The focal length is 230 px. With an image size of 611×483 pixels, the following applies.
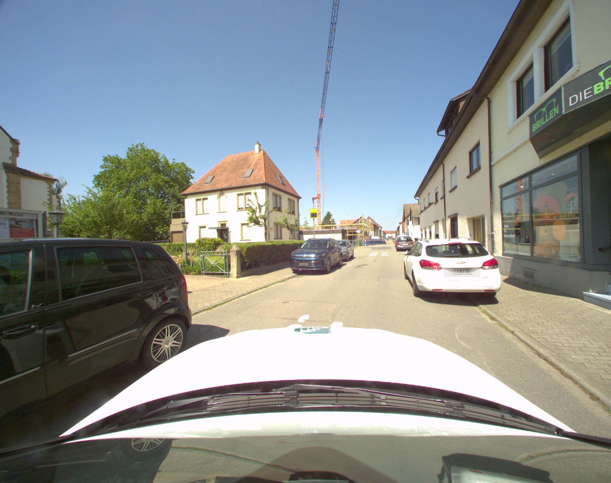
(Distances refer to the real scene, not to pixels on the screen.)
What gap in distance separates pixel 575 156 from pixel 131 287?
846 cm

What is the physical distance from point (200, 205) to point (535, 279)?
30.5 metres

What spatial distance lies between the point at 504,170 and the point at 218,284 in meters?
10.9

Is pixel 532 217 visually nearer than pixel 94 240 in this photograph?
No

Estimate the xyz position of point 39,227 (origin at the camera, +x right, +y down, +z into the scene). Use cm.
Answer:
(-509, -23, 430)

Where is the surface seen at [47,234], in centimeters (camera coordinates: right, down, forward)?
(-505, -11, 439)

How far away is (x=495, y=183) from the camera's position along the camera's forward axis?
8806 millimetres

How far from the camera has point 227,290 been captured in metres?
7.12

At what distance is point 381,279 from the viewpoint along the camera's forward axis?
860cm

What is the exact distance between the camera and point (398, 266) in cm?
1236

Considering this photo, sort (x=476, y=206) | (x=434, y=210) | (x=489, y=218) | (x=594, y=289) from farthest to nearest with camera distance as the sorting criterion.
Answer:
(x=434, y=210) > (x=476, y=206) > (x=489, y=218) > (x=594, y=289)

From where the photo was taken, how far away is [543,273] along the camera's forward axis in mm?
6044

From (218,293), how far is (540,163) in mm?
9685

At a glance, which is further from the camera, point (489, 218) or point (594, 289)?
point (489, 218)

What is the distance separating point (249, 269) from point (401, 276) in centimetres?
645

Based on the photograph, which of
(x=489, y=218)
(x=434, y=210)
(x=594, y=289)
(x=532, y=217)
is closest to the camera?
(x=594, y=289)

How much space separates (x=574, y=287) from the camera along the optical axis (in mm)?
5052

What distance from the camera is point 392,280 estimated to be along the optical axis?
8.34m

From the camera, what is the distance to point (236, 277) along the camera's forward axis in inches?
363

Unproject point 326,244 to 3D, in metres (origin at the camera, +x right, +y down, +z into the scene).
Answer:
(0.88, 0.23, 11.92)

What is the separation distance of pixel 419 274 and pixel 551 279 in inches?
138

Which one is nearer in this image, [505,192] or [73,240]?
[73,240]

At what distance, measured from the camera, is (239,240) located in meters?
26.5
